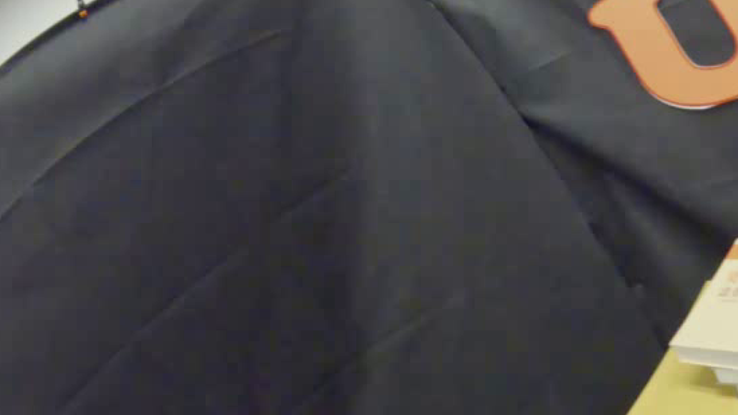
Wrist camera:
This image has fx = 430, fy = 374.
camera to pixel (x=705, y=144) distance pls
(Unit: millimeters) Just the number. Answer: 635
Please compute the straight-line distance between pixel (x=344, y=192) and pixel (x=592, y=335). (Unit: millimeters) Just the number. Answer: 695
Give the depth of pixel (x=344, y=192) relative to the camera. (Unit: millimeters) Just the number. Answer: 910
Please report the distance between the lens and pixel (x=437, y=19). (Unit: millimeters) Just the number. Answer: 1034
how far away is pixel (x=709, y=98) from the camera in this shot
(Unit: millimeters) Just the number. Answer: 595
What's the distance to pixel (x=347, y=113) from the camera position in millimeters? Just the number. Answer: 939
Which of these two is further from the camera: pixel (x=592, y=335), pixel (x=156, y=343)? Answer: pixel (x=592, y=335)
